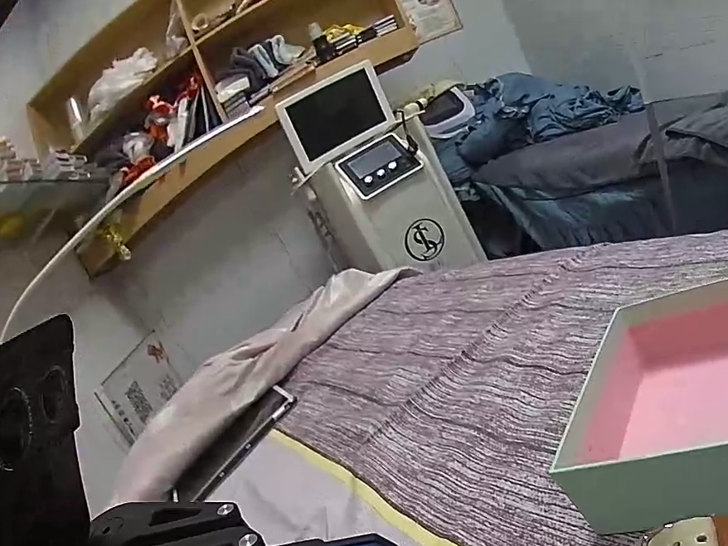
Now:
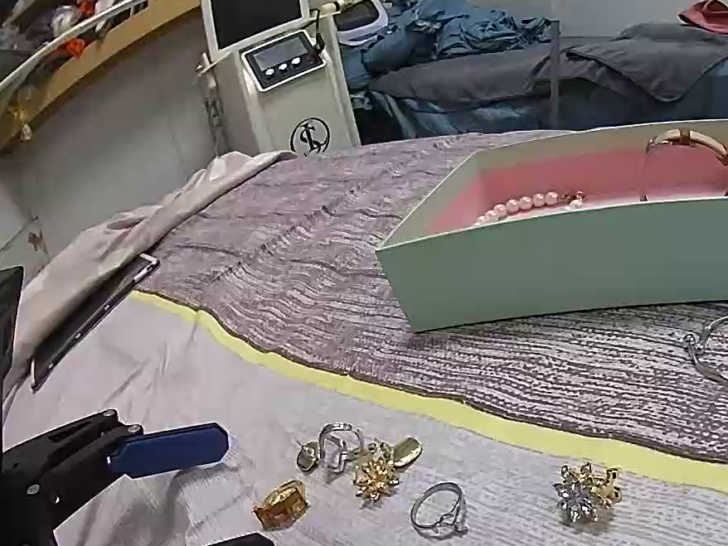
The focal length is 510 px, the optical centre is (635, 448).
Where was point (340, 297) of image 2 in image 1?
[506, 474]
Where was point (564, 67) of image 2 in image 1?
[667, 147]
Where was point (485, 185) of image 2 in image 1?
[637, 344]
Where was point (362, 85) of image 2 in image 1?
[464, 177]
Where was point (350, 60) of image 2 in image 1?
[446, 154]
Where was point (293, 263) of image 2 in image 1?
[445, 424]
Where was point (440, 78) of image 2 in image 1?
[542, 164]
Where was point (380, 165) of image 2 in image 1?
[511, 292]
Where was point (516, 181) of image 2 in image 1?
[667, 337]
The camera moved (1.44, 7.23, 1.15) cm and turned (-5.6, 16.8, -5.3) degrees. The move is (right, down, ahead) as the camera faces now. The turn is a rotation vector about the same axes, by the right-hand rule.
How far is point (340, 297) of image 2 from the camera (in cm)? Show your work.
In image 1: (506, 474)
Lens distortion: too large to triangulate
Depth ≈ 27.8 cm
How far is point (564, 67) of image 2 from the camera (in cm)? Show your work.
In image 1: (667, 147)
Lens distortion: too large to triangulate
Depth ≈ 75.7 cm
